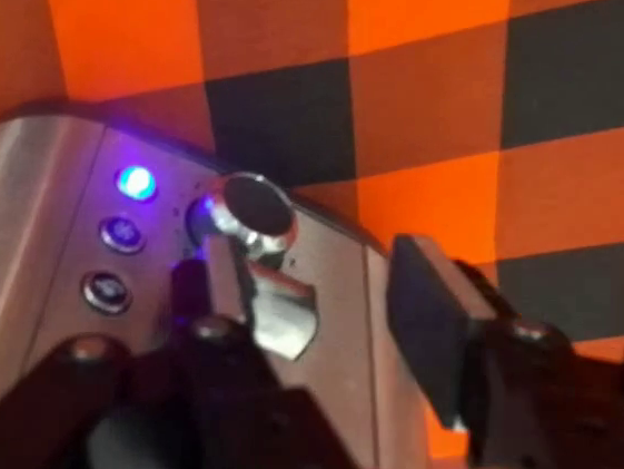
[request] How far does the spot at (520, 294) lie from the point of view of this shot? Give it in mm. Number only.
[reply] 288
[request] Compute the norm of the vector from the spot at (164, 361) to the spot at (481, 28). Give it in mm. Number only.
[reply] 141
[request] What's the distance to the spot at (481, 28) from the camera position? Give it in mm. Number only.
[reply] 225
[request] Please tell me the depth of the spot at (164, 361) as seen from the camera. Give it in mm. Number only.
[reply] 127
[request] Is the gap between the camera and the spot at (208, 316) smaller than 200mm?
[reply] Yep
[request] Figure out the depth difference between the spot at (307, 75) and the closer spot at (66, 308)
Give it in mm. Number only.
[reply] 62
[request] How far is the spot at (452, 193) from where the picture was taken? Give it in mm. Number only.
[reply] 259
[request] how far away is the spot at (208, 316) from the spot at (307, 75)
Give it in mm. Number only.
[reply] 115
